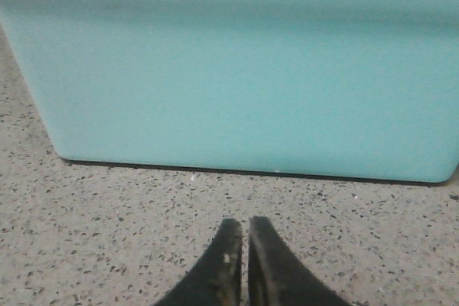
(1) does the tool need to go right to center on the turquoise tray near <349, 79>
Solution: yes
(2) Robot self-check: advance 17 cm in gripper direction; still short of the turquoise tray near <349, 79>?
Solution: no
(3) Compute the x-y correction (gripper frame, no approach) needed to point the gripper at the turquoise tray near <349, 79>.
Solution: 4.8 cm right and 4.3 cm up
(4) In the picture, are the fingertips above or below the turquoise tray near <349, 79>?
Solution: below
